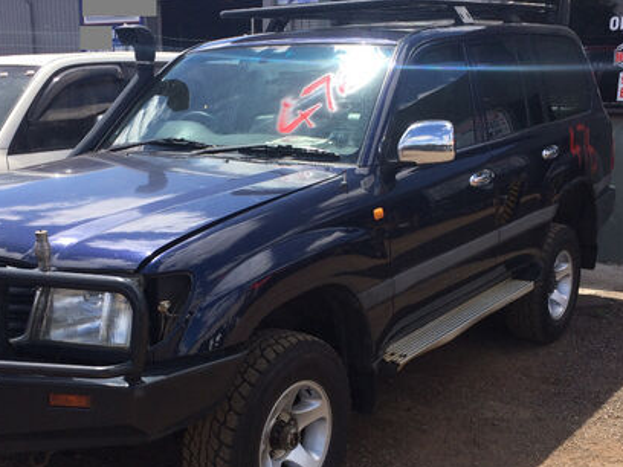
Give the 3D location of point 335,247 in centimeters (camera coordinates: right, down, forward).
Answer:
(9, 6, 323)

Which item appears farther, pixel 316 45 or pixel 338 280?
pixel 316 45

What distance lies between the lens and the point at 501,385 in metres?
4.84

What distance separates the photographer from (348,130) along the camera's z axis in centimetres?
371

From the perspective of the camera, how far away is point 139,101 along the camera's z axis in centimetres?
457

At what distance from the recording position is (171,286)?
2.65 metres

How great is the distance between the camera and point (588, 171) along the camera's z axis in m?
5.66

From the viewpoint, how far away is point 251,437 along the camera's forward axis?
2841 millimetres

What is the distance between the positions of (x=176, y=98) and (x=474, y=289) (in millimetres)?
1915

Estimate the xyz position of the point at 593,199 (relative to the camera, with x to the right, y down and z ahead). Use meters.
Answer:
(1.96, -0.24, 5.74)

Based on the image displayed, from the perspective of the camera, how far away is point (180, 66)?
462 cm

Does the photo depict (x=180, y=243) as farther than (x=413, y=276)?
No

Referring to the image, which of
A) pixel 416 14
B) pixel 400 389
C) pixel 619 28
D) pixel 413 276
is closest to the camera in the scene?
pixel 413 276

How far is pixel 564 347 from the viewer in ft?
18.2

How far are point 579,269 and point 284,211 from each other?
336 cm

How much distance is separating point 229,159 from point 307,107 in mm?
450

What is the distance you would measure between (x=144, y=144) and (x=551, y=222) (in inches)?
107

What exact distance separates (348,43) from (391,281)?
126 centimetres

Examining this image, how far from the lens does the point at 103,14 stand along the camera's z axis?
19202 mm

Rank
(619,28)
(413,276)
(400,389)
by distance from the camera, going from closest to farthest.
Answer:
(413,276), (400,389), (619,28)

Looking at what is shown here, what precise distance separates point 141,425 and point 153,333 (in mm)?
294

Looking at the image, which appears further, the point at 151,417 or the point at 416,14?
the point at 416,14

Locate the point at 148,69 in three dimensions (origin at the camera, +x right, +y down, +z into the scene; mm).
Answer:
(-964, -969, 4874)
